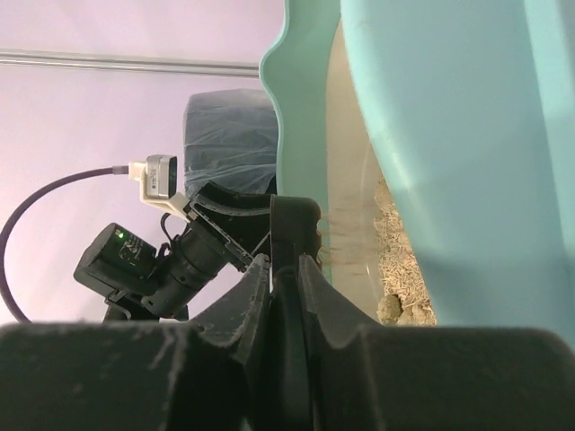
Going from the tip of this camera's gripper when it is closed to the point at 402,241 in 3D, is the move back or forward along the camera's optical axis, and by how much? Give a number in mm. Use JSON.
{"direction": "forward", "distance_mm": 228}

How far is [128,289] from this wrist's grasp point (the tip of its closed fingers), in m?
0.269

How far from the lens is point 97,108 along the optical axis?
90.6 cm

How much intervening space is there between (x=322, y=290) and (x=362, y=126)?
0.393 metres

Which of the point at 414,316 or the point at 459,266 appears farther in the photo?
the point at 414,316

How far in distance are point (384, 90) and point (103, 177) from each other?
36.39 inches

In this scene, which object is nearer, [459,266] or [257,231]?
[459,266]

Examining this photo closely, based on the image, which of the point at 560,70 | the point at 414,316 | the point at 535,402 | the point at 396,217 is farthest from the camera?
the point at 396,217

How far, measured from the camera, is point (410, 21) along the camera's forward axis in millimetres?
138

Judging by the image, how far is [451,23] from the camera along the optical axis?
137 millimetres

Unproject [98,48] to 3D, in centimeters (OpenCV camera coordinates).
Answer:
(-47.5, -42.2, 86.3)

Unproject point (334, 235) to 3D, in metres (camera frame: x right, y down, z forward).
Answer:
(0.057, 0.022, 0.433)

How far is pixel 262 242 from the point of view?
1.154 ft

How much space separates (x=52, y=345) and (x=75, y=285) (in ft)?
3.292

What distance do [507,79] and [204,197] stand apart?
0.890 feet

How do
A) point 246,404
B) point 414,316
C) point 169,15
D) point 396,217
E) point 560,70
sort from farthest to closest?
point 169,15
point 396,217
point 414,316
point 560,70
point 246,404

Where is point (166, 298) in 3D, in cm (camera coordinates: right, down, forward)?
(-13.2, 8.7, 37.5)

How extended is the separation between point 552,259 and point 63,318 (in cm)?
102.4

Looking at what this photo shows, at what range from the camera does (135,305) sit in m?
0.380

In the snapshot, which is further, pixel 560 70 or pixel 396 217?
pixel 396 217

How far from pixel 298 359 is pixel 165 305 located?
0.325m

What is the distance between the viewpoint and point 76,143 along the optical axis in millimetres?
894

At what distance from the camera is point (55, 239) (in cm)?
87.7

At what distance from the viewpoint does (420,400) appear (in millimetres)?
29

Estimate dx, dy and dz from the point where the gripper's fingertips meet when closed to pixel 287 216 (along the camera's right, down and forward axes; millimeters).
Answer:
(1, -18, 30)

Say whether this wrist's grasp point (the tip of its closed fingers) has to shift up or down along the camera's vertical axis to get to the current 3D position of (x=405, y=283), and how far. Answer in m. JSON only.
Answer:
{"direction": "down", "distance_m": 0.051}

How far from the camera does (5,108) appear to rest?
87.6 centimetres
